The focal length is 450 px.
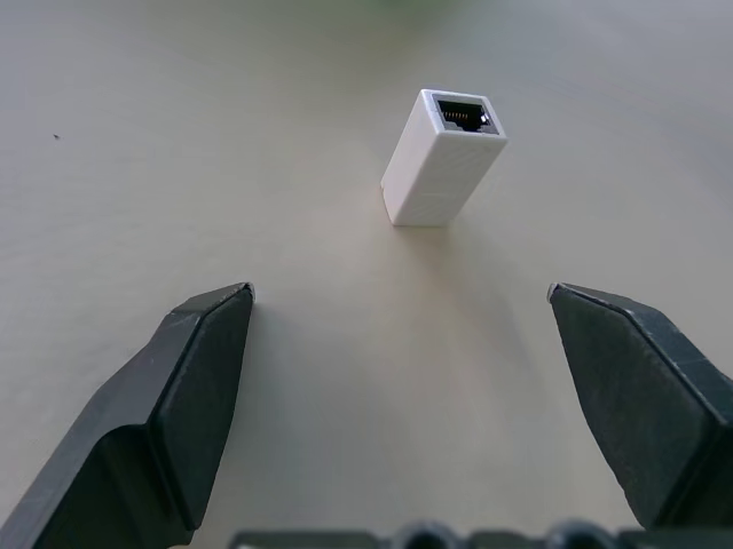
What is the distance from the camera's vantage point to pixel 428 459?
0.10 m

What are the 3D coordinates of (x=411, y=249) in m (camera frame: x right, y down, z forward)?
(0.013, -0.007, 0.125)

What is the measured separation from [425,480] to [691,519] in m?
0.05

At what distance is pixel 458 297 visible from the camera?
0.12 meters

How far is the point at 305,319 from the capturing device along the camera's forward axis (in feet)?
0.35

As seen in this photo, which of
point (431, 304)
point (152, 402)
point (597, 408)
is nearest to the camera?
point (152, 402)

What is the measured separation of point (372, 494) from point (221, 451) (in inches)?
1.25

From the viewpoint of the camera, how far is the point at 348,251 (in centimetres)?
11.9

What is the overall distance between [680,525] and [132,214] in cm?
11.9

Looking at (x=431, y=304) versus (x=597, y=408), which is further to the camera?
(x=431, y=304)

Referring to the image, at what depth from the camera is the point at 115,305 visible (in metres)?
0.09

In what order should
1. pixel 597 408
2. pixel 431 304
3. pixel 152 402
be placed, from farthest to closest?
pixel 431 304 > pixel 597 408 > pixel 152 402

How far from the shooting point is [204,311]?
77 mm

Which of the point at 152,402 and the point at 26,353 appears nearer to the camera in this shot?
the point at 152,402

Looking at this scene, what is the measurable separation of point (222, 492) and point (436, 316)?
2.49 inches

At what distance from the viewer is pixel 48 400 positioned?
8.1 cm

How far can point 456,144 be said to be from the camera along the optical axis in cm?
10.1

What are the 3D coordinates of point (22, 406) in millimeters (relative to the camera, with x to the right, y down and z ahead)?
(-62, 24, 80)

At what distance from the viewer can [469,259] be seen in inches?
5.04

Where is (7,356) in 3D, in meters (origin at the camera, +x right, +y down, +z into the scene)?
(-0.067, 0.015, 0.083)

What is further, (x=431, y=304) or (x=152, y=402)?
(x=431, y=304)

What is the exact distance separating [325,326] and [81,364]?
0.05 metres
